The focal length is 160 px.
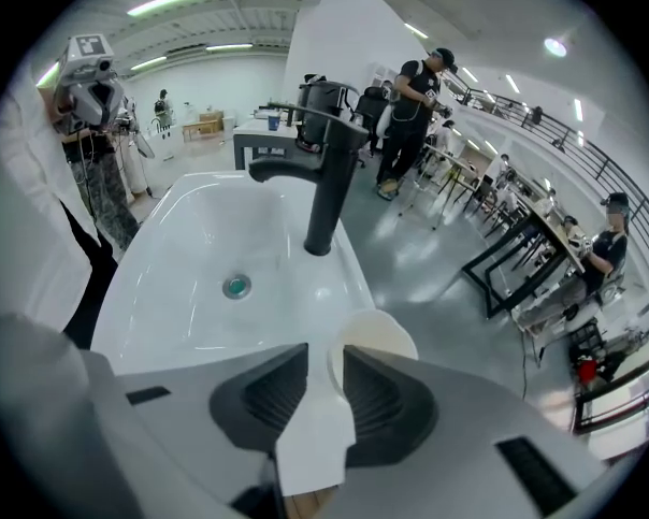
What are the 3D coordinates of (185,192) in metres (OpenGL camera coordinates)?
(-0.335, 0.163, -0.307)

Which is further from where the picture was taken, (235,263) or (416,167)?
(416,167)

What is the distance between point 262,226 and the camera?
1.186 ft

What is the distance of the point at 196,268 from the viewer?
280 millimetres

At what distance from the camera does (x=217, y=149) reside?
2.440 meters

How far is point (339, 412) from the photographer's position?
0.124 meters

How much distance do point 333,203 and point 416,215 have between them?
174.3 centimetres

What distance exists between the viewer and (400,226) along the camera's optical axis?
4.475ft

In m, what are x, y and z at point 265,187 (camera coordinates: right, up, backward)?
(-0.144, 0.178, -0.370)

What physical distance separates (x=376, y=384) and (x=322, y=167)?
199mm

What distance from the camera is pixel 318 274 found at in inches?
9.19

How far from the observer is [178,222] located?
10.31 inches

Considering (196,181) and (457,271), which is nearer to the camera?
(196,181)

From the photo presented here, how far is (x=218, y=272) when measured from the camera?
1.016ft

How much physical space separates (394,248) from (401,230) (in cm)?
28.4

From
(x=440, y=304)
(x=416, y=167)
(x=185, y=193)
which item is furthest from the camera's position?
(x=416, y=167)

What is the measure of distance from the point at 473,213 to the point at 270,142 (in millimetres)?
3473

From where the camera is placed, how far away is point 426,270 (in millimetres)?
1055

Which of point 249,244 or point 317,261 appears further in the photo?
point 249,244

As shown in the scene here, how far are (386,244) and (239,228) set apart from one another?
1.041 metres

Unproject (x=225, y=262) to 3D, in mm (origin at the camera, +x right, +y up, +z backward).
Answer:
(-220, -6, -327)

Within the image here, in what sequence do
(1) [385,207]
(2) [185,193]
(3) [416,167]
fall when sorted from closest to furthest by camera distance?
1. (2) [185,193]
2. (1) [385,207]
3. (3) [416,167]

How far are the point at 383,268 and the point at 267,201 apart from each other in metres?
0.840
